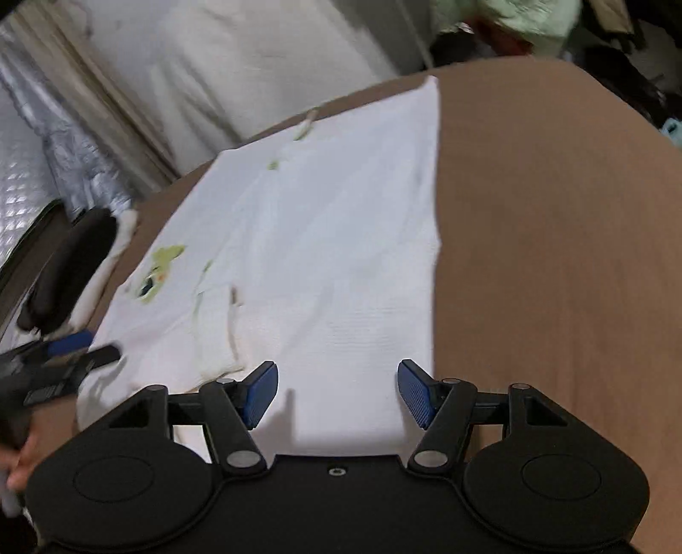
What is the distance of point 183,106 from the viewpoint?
868mm

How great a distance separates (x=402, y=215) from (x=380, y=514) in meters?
0.233

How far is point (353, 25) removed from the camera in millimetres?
654

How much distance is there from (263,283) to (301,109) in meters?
0.749

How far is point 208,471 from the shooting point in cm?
5.1

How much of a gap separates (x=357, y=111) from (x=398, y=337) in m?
0.425

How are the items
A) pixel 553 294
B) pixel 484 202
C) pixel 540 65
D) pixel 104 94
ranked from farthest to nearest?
pixel 104 94 > pixel 540 65 > pixel 484 202 > pixel 553 294

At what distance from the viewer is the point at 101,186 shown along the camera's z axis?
44.41 inches

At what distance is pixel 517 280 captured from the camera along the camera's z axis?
0.167 m

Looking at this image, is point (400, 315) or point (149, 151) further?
point (149, 151)

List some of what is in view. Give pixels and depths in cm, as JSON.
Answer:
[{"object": "table", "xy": [554, 239], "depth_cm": 16.8}]

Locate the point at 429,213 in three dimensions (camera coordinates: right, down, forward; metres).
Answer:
(0.072, -0.065, 0.234)

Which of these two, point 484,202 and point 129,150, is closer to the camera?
point 484,202

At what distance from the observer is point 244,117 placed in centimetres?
82.2

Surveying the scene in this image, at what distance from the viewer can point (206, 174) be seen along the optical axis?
24.41 inches

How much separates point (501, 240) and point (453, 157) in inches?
4.96

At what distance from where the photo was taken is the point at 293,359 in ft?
0.678

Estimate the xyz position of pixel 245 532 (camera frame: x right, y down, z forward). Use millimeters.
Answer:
(-14, 37, 38)
